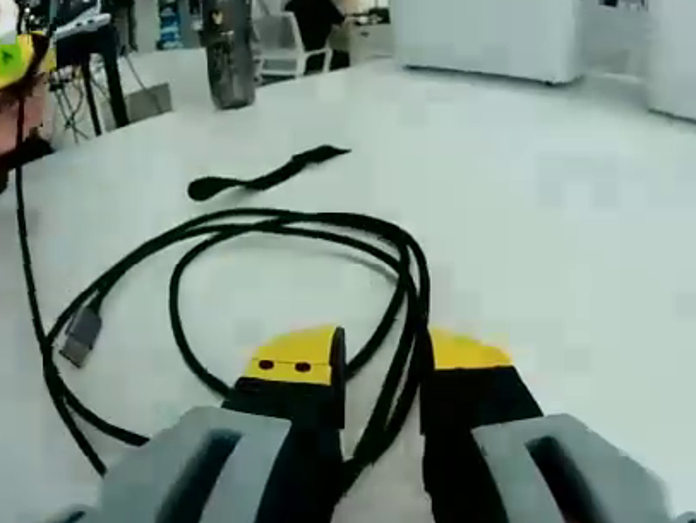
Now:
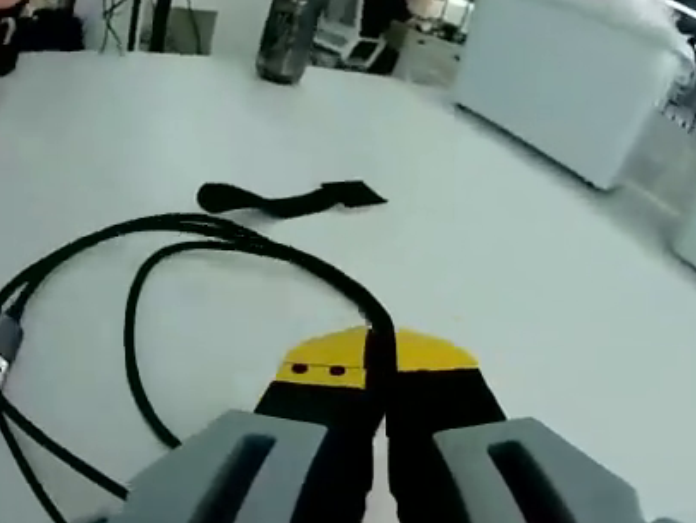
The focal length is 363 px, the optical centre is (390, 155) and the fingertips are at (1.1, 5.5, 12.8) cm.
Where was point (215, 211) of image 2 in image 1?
[206, 199]
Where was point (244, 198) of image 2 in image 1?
[226, 183]
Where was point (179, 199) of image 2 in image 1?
[180, 215]
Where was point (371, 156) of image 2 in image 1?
[336, 129]
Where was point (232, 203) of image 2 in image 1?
[216, 187]
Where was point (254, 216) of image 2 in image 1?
[241, 194]
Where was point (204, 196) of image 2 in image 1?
[193, 191]
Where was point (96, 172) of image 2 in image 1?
[110, 222]
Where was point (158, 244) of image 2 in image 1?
[187, 247]
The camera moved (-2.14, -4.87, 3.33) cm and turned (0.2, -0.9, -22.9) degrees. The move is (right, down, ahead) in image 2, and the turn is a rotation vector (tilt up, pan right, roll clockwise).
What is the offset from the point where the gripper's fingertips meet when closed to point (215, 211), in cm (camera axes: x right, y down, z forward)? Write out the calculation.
In image 1: (206, 199)
Lens distortion: too large to triangulate
Depth ≈ 19.4 cm
Right of the camera ≈ -10.3 cm
Down from the camera ≈ 3.3 cm
Offset = (right, down, depth) - fingertips = (-10.3, 3.3, 19.4) - (1.1, 5.5, 12.8) = (-11.4, -2.2, 6.6) cm
Between the fingers? no
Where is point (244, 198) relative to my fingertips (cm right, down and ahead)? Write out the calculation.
In image 1: (226, 183)
Lens distortion: small
Corrected for the turn = (226, 183) rotated by (-0.2, 0.9, 22.9) degrees = (234, 120)
Shift in y = 120 - 198 = -78 px
Pixels from centre = 120 - 155 = -35 px
Depth = (focal length * move down - pixels from centre * move ahead) / shift = (363 * (-4.87) - (-35) * 3.33) / (-78) = (-1767.81 - (-116.55)) / (-78) = -1651.26 / (-78) = 21.2 cm
Right of the camera ≈ -9.1 cm
Down from the camera ≈ 2.7 cm
Offset = (right, down, depth) - fingertips = (-9.1, 2.7, 21.2) - (1.1, 5.5, 12.8) = (-10.2, -2.8, 8.4) cm
Between the fingers? no
